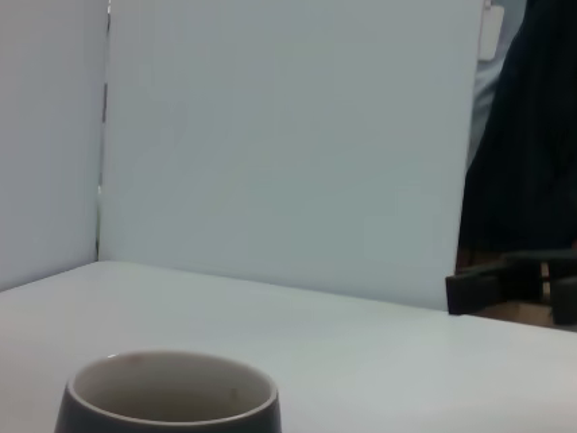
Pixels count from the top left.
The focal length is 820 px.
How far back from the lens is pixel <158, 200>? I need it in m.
0.911 m
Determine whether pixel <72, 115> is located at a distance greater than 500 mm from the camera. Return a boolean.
True
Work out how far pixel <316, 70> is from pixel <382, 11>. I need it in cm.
8.7 cm
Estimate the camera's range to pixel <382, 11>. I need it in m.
0.815 m
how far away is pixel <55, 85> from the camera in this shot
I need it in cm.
80.4 cm
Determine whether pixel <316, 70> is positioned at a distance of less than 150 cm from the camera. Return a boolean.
True
